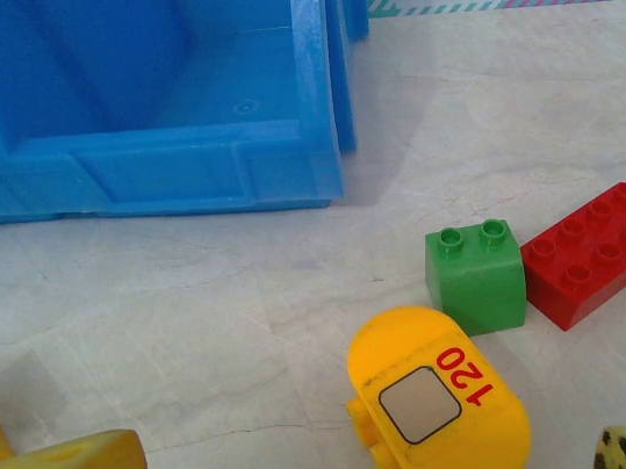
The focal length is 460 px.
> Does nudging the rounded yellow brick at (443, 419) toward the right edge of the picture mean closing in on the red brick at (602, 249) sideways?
yes
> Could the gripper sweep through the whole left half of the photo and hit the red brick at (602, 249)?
no
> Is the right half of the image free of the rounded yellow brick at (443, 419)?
no
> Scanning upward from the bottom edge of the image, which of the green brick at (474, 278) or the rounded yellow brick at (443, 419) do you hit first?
the rounded yellow brick
